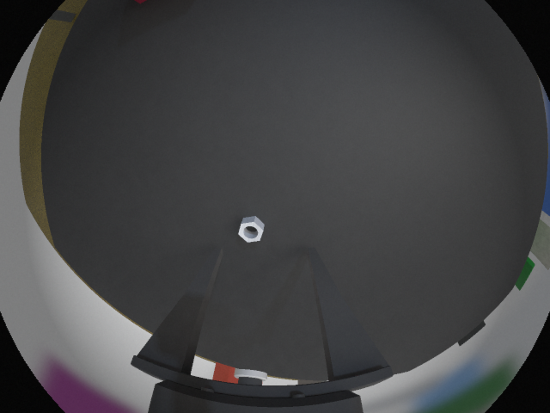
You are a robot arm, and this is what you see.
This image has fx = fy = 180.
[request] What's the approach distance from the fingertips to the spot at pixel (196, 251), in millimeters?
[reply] ~7 millimeters.
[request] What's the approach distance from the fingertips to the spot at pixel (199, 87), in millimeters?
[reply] ~8 millimeters.
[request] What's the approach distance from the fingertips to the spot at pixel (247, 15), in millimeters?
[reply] ~7 millimeters.
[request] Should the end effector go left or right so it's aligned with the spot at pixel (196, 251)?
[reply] Left.
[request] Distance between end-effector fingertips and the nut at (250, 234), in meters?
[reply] ~0.017 meters.
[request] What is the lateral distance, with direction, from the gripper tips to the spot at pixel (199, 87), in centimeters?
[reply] Left 3.9 centimeters.
